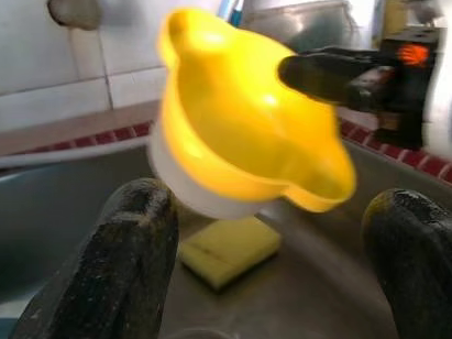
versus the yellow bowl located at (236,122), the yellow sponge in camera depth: farther
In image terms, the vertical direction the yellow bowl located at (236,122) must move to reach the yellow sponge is down.
